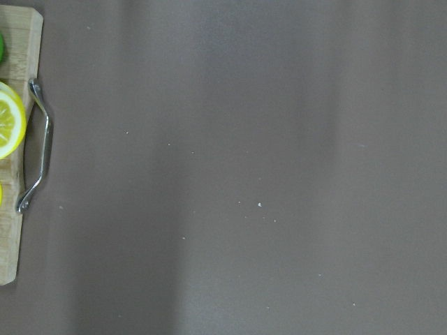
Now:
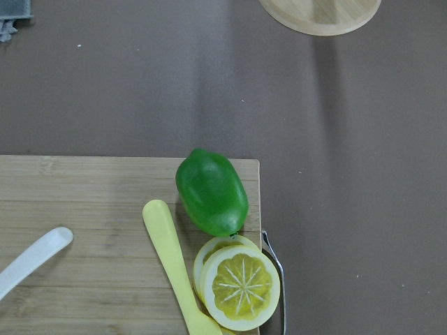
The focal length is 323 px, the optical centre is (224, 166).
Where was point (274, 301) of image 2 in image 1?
[14, 139]
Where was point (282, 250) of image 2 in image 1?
[57, 103]
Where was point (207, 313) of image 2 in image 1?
out of view
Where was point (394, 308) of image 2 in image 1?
[155, 161]
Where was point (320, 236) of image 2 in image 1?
[96, 92]
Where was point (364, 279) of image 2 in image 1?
[132, 134]
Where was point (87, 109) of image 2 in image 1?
out of view
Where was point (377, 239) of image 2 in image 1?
[153, 99]
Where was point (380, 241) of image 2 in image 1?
[155, 101]
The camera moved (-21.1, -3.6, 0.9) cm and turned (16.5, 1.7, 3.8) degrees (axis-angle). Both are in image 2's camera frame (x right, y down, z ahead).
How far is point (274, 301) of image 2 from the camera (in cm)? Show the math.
Match in image 1: (14, 139)
Lens distortion: small
With the camera's turn undone = (14, 139) rotated by (-16.5, -1.7, -3.8) degrees = (-4, 249)
Shift in x = -4 - 274 = -278 px
Pixels from centre = -4 - 224 = -228 px
Depth = (focal length * move right - pixels from centre * move ahead) / shift = (323 * (-21.1) - (-228) * 0.9) / (-278) = (-6815.3 - (-205.2)) / (-278) = -6610.1 / (-278) = 23.8 cm
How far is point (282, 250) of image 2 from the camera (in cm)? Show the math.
Match in image 1: (57, 103)
Lens distortion: small
With the camera's turn undone = (57, 103) rotated by (-16.5, -1.7, -3.8) degrees = (46, 208)
Shift in x = 46 - 282 = -236 px
Pixels from centre = 46 - 224 = -178 px
Depth = (focal length * move right - pixels from centre * move ahead) / shift = (323 * (-21.1) - (-178) * 0.9) / (-236) = (-6815.3 - (-160.2)) / (-236) = -6655.1 / (-236) = 28.2 cm
